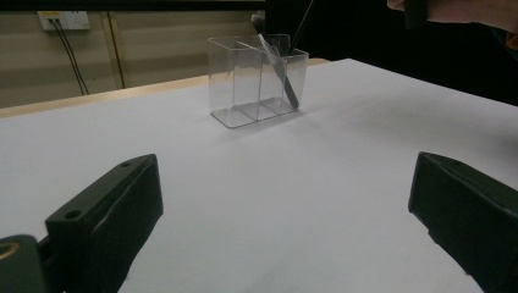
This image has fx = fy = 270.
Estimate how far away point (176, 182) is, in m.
0.250
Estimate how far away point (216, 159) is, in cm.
28.6
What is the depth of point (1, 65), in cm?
105.4
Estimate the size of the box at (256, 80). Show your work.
True size ≈ 13.4 cm
Endpoints: (210, 81), (305, 79)
Size in the image = √((305 - 210)² + (81 - 79)²) = 95 px
